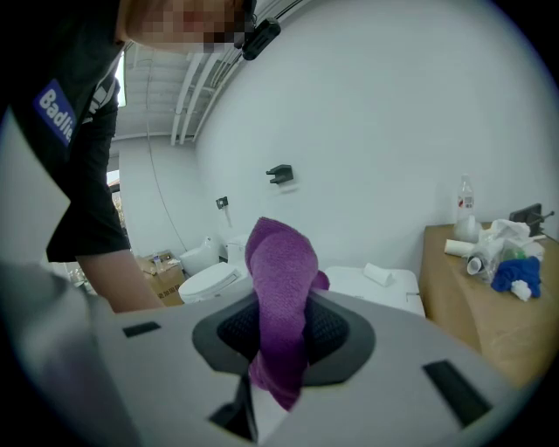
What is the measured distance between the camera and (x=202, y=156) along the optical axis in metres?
2.027

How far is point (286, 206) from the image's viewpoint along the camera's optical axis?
3.267 ft

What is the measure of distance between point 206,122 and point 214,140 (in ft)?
1.830

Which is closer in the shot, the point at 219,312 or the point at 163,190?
the point at 219,312

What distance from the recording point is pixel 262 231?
11.1 centimetres

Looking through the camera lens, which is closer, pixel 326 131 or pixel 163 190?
pixel 326 131

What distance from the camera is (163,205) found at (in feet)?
6.239

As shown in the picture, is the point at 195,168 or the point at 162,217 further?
the point at 195,168

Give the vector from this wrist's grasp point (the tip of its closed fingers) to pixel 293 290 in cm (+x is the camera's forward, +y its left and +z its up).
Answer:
(-2.4, -1.4, 0.8)

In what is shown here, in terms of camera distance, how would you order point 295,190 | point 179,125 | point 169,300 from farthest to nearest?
point 179,125 → point 169,300 → point 295,190

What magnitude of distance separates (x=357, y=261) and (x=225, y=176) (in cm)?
165.5

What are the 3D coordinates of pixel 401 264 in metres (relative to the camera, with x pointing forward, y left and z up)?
(0.544, -0.627, -0.216)

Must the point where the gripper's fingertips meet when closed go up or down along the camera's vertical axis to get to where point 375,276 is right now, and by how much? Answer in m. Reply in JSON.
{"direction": "down", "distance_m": 0.150}

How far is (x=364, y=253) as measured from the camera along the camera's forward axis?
2.227 ft

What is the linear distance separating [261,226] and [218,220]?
2222 mm

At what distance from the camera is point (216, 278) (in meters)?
0.842

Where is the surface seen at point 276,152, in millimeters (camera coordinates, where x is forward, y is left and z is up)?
(918, 50, 535)

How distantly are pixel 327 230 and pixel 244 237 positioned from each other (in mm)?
664

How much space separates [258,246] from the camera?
0.354 feet

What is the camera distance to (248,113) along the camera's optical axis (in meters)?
1.003

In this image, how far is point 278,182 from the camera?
933 mm

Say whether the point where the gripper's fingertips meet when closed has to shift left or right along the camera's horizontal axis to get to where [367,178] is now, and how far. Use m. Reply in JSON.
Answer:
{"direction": "right", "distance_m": 0.432}

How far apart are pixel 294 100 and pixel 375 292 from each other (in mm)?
1145

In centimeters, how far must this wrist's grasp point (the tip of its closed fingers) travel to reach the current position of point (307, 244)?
4.5

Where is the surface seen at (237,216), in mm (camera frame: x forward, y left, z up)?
(1575, 567, 81)

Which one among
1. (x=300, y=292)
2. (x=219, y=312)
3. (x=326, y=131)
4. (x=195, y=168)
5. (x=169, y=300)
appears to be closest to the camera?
(x=219, y=312)

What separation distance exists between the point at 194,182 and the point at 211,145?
993 mm
